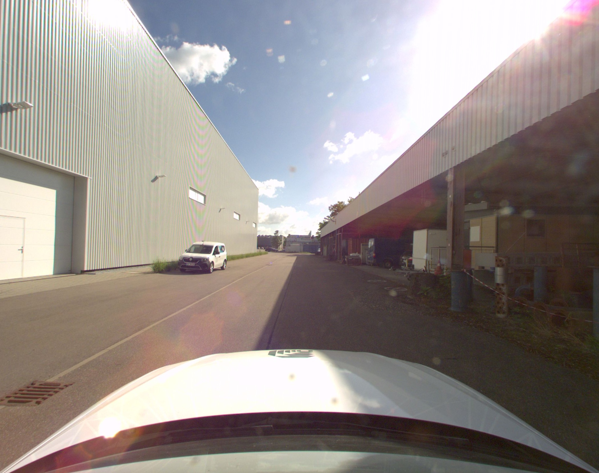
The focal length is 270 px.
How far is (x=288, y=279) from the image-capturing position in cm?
1305

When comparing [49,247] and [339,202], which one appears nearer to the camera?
[49,247]

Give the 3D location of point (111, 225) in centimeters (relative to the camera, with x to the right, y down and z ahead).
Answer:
(-982, -58, 1381)

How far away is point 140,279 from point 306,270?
9.93 m

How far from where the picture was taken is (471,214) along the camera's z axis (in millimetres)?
10866

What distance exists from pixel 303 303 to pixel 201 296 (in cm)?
347

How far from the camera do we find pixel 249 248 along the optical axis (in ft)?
170

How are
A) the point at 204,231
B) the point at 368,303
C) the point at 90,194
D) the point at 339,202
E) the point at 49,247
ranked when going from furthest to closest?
the point at 339,202 > the point at 204,231 > the point at 90,194 > the point at 49,247 > the point at 368,303

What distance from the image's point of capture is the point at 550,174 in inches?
517

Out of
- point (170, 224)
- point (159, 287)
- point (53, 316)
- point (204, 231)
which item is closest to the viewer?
point (53, 316)

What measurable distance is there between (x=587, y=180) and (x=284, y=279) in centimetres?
1458

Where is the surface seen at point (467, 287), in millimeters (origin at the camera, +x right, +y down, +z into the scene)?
(4719, 1429, 7908)

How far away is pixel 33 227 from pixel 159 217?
28.0 ft

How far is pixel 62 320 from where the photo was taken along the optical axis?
530 centimetres

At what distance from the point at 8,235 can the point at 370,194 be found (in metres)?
17.4

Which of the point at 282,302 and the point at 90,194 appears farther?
the point at 90,194

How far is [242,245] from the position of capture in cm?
4567

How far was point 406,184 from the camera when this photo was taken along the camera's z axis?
39.0 feet

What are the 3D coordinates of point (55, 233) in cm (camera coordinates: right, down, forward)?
(-1047, -11, 1121)

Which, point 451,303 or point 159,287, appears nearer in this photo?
point 451,303

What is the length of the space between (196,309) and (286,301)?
247 cm

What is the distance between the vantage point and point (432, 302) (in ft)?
24.7

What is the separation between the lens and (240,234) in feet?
144
